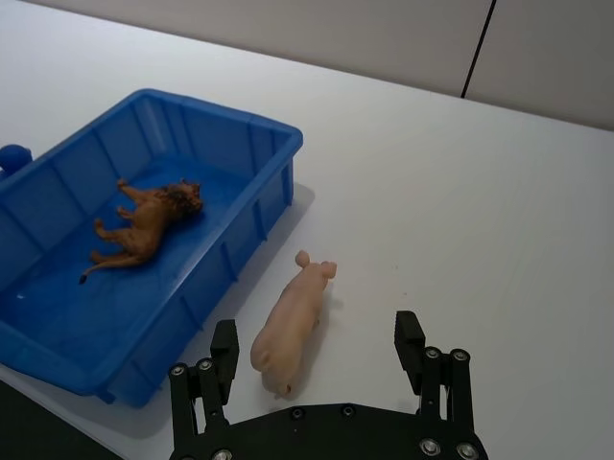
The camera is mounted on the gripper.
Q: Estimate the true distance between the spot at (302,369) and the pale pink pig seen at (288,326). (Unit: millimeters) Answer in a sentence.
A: The segment joining the spot at (302,369) and the pale pink pig seen at (288,326) has a length of 51 mm.
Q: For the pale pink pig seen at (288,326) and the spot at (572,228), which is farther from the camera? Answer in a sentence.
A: Comparing how far the pale pink pig seen at (288,326) and the spot at (572,228) are from the camera, the farther is the spot at (572,228).
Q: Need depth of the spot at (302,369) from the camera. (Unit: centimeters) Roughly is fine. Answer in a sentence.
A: The spot at (302,369) has a depth from the camera of 27 cm.
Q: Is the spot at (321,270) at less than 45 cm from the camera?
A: Yes
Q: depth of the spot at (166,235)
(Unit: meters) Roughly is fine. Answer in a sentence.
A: The spot at (166,235) lies at roughly 0.34 m from the camera.
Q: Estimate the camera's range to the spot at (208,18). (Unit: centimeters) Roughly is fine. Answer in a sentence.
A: Measured from the camera, the spot at (208,18) is 60 cm away.
